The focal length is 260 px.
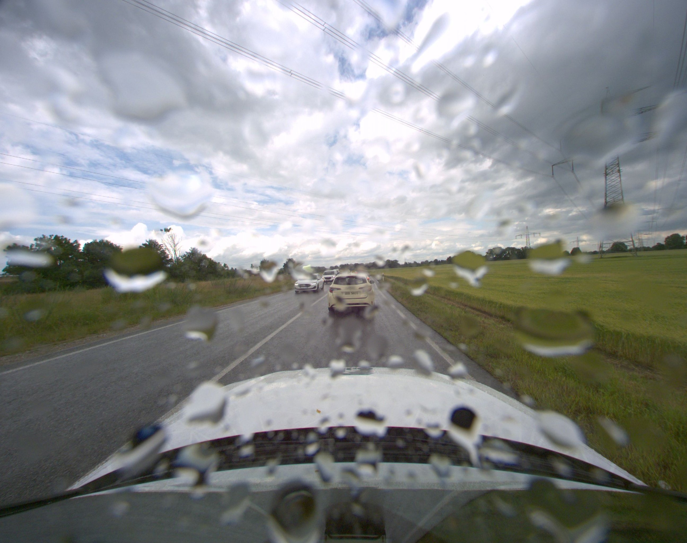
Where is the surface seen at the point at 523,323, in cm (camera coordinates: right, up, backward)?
(634, -192, -932)

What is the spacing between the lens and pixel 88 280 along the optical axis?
50.2 metres

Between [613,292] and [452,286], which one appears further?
[452,286]

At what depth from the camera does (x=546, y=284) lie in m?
20.0

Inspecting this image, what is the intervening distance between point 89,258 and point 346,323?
78.1 metres

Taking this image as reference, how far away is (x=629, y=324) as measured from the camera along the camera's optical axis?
21.7 ft

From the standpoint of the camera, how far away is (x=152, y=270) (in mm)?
70860

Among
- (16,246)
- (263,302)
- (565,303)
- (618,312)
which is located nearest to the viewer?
(618,312)

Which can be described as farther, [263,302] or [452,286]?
[452,286]

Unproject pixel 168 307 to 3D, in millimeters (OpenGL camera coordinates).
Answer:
(-8891, -1857, -12720)

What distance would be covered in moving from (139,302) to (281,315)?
10.4m

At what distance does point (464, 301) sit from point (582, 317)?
7.55m

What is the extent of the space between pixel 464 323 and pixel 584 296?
9.35 metres

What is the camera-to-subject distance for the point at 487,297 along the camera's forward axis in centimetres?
1224

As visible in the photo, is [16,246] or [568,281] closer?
[568,281]

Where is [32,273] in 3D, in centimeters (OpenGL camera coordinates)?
(-6048, -73, -4929)

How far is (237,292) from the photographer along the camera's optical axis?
18.4 m

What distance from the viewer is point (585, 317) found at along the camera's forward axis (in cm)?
721

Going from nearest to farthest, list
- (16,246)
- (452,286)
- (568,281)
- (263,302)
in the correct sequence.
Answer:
(263,302) < (452,286) < (568,281) < (16,246)

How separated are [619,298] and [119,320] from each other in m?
20.6

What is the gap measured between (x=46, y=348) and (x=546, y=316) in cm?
1311

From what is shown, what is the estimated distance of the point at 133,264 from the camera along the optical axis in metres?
62.5

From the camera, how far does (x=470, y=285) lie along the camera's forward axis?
844 inches
